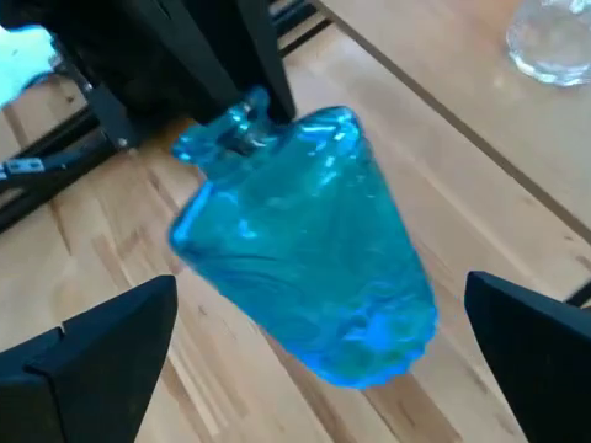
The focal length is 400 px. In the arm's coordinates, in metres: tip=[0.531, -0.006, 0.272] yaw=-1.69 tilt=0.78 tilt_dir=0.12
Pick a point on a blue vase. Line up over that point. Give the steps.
Blue vase: pixel (307, 246)
Spot straight below the gripper: (323, 289)
Offset right in the image ~ -0.001 m
Offset up in the image ~ 0.008 m
Image right, in the arm's axes = (cos(yaw), sin(yaw)) = (cos(-1.69), sin(-1.69)) = (-0.119, -0.993)
Image up, in the arm's axes = (-sin(yaw), cos(yaw)) = (0.993, -0.119)
Move = offset right * image right + offset up * image up = -0.001 * (-0.119, -0.993) + 0.008 * (0.993, -0.119) = (0.008, 0.000) m
Target = tip + move = (0.531, -0.006) + (0.008, 0.000) = (0.539, -0.006) m
Length of the move = sqrt(0.008**2 + 0.000**2) = 0.008 m
Lined up already (within 0.02 m)? 0.008 < 0.02, so yes
